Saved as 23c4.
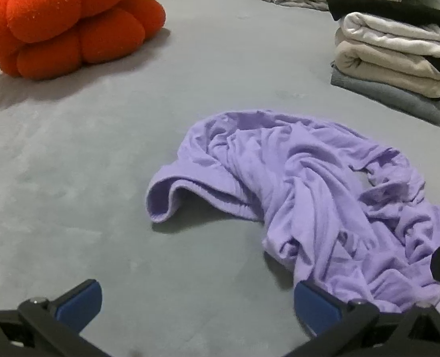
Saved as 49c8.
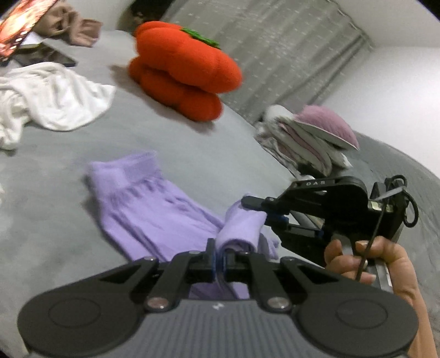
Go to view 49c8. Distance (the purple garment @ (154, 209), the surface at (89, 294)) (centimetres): 16
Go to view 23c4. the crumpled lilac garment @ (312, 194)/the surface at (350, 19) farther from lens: surface at (350, 19)
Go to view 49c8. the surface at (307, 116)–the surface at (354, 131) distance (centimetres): 73
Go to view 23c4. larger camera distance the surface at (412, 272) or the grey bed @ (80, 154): grey bed @ (80, 154)
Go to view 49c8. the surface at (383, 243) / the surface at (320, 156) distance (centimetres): 104
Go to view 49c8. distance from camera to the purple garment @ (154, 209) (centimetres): 21
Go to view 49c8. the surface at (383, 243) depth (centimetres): 16
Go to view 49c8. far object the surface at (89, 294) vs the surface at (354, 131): surface at (354, 131)
